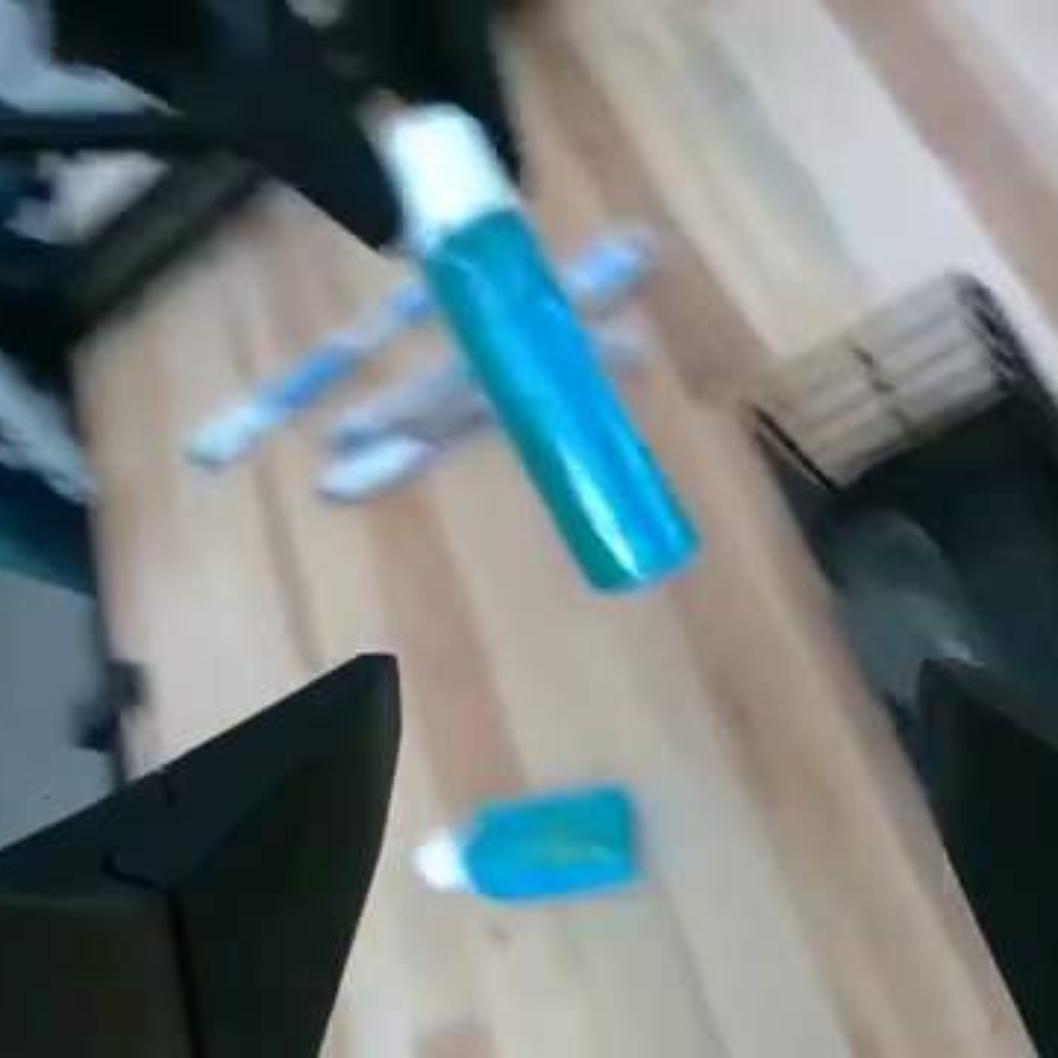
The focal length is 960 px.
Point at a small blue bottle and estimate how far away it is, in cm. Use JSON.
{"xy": [545, 847], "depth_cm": 37.1}
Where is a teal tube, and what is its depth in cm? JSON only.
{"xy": [621, 524], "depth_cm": 16.3}
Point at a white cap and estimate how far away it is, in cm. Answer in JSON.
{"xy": [433, 142], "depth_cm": 16.6}
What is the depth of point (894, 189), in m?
0.39
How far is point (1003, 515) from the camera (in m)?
0.33
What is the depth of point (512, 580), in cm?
43.0
